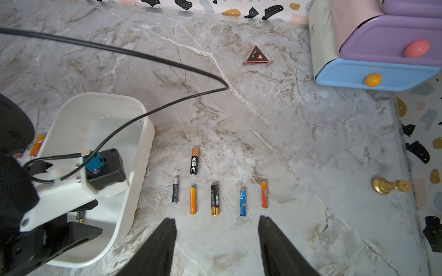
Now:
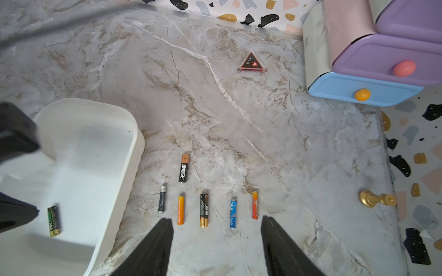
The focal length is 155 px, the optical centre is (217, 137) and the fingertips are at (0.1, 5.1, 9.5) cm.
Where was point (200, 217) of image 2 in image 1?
[211, 206]
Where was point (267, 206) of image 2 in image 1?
[276, 195]
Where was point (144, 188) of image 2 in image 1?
[158, 181]
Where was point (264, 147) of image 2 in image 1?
[272, 138]
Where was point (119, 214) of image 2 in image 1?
[133, 205]
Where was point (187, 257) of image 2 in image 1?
[200, 244]
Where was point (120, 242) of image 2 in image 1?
[139, 231]
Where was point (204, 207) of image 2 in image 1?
[214, 197]
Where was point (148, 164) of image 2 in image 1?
[161, 159]
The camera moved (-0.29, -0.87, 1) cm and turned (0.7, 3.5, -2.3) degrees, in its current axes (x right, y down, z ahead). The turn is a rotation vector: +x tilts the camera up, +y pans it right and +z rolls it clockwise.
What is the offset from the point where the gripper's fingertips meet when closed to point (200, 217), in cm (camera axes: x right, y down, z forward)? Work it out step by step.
Match in image 1: (211, 206)
Lens distortion: small
With the camera's turn undone = (211, 206) rotated by (-0.7, -3.5, 2.3) degrees = (199, 208)
Disparity in y = 208 - 217 = -9 px, too small to triangulate
Depth by eye ≈ 26.2 cm
Right of the camera ≈ -2.9 cm
Down from the camera ≈ 12.6 cm
From the fingertips = (right, down, depth) - fingertips = (-2.9, 12.6, 26.2) - (0.1, 5.1, 9.5) = (-3.0, 7.5, 16.7) cm
Would closing now pinch that exact spot? no
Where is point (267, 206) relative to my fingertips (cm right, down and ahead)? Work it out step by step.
Match in image 1: (276, 195)
Lens distortion: small
With the camera's turn undone = (276, 195) rotated by (-0.7, -3.5, 2.3) degrees = (263, 198)
Disparity in y = 198 - 206 = -8 px, too small to triangulate
Depth by eye ≈ 28.3 cm
Right of the camera ≈ 9.0 cm
Down from the camera ≈ 11.8 cm
From the fingertips = (right, down, depth) - fingertips = (9.0, 11.8, 28.3) - (0.1, 5.1, 9.5) = (8.9, 6.7, 18.8) cm
Would closing now pinch that exact spot? no
